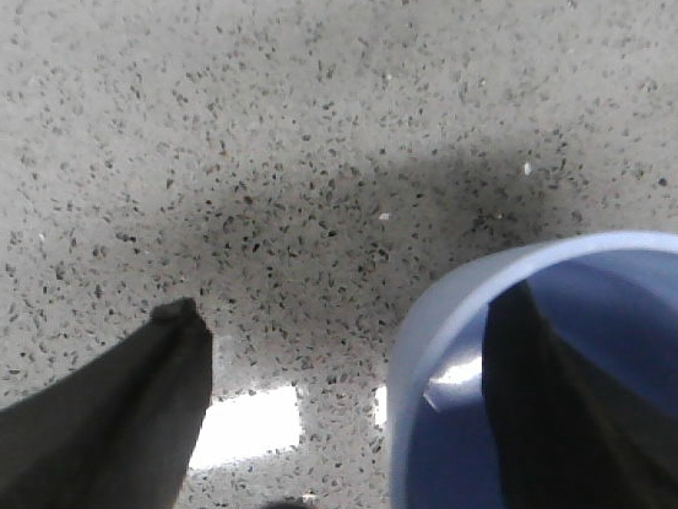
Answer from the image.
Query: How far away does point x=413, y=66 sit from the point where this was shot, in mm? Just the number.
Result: 200
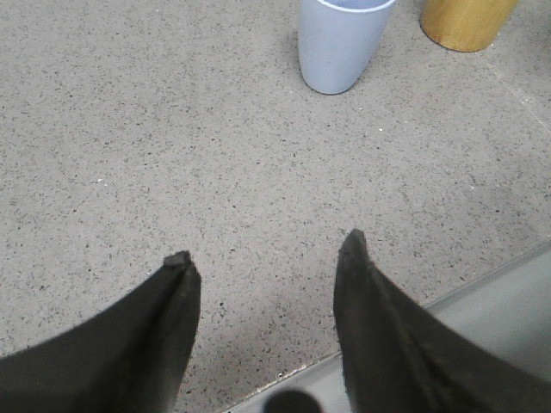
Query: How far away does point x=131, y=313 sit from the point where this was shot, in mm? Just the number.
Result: 81
